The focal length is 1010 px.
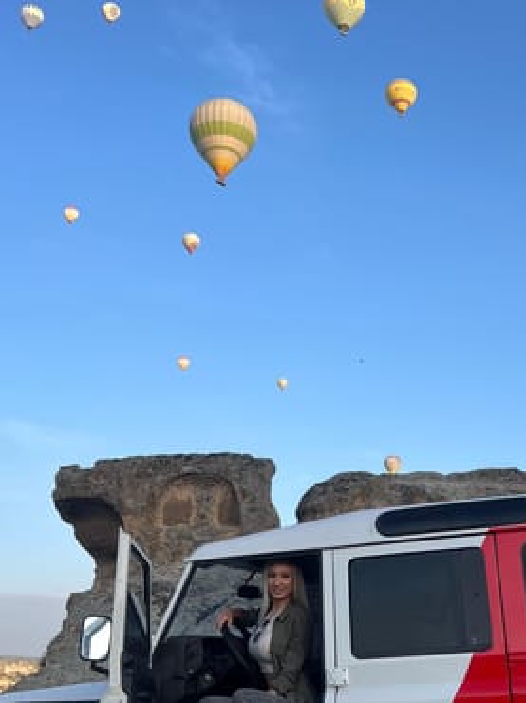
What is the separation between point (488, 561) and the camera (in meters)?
4.99

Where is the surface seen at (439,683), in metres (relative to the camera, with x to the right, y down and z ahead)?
(0.87, 1.63, 4.86)

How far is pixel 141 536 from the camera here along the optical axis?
104 ft

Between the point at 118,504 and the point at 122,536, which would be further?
the point at 118,504

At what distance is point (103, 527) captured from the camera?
34498 mm

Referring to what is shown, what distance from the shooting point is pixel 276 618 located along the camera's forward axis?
5.46m

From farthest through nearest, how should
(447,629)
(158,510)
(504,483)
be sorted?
(158,510) → (504,483) → (447,629)

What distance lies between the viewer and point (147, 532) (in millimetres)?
31920

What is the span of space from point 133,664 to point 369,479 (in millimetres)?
22840

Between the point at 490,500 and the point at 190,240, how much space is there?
3130 cm

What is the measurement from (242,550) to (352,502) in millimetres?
22650

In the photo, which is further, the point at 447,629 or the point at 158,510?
the point at 158,510

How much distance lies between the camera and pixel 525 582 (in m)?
4.90

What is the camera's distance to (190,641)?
5858 millimetres

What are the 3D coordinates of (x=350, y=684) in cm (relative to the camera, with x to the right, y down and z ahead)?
(44, 169, 504)

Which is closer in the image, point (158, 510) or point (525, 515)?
point (525, 515)

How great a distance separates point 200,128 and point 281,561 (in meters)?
19.6

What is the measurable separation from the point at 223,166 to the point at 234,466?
37.6ft

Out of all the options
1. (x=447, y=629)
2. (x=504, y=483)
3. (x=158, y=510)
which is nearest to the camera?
(x=447, y=629)

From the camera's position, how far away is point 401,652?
502 cm

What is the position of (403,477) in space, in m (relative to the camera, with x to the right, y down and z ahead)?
(3.92, 3.54, 27.87)

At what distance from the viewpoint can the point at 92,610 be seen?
99.0 ft

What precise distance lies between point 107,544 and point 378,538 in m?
30.5
